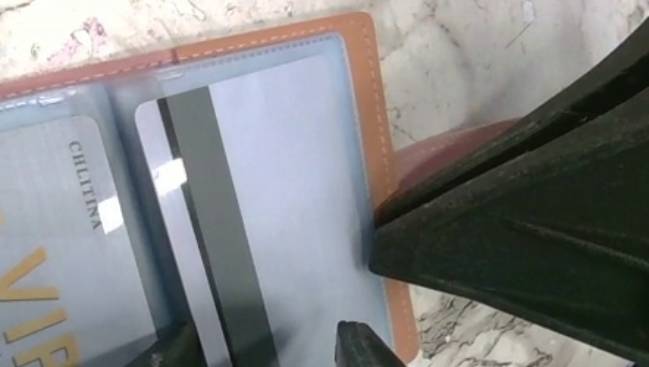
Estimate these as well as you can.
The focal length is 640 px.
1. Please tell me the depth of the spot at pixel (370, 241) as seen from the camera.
About 7.0 in.
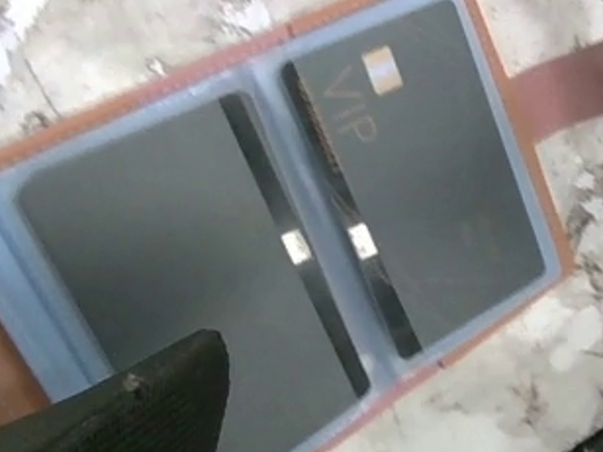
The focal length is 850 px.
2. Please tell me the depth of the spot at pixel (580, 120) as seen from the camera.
About 10.0 in.
